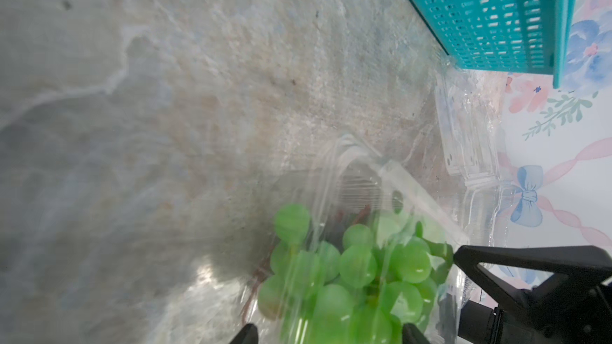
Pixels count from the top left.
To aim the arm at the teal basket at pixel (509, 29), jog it 155 mm to the right and 120 mm up.
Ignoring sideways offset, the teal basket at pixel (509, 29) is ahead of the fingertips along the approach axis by 182 mm.
